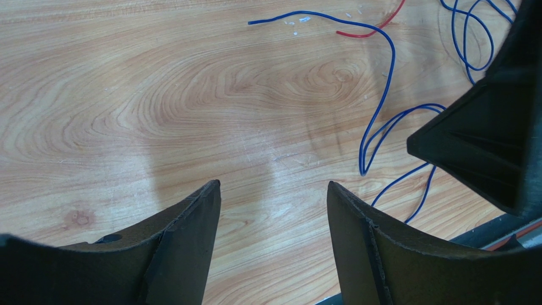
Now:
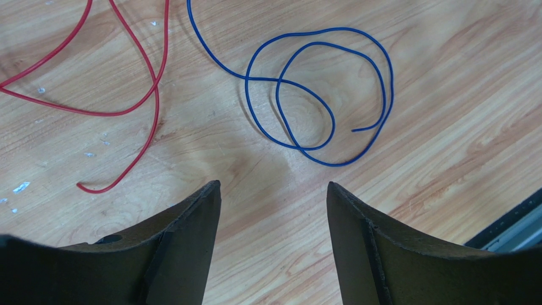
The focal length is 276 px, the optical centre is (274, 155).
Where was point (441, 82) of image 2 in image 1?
out of view
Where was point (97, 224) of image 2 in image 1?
[338, 66]
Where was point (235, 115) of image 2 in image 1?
[433, 28]
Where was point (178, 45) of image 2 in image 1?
out of view
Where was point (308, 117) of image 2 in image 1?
[472, 48]
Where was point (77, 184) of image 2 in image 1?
[338, 31]
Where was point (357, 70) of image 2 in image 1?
[504, 29]
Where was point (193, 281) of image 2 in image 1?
on the gripper
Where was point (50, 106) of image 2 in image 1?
out of view
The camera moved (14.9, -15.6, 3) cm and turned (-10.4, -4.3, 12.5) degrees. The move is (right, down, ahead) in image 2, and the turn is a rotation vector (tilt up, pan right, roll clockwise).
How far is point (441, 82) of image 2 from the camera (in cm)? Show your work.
Same point in image 1: out of view, so can't triangulate
Depth ≈ 20.9 cm
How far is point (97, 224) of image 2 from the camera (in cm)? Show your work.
Same point in image 1: (338, 66)
Lens distortion: small
With the camera's turn undone = (338, 66) rotated by (10.4, 4.3, -12.5) degrees = (338, -11)
Disparity in x = 338 - 97 = 241 px
Pixels from centre = 338 - 274 = 64 px
Depth = (focal length * move right - pixels from centre * move ahead) / disparity = (276 * 14.9 - 64 * 3) / 241 = (4112.4 - 192) / 241 = 3920.4 / 241 = 16.3 cm
